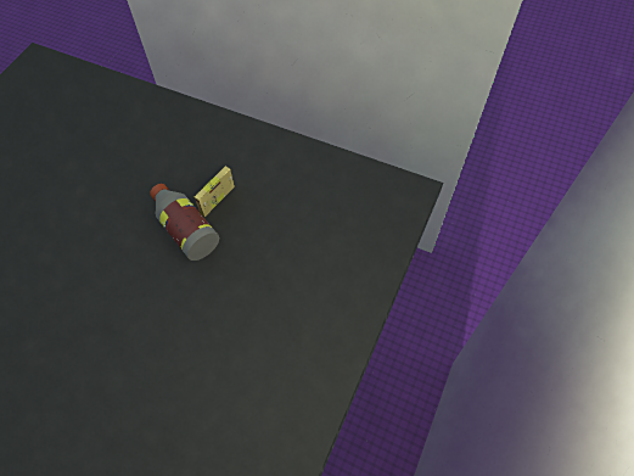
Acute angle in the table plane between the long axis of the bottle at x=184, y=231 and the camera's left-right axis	50 deg
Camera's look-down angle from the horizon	61 deg
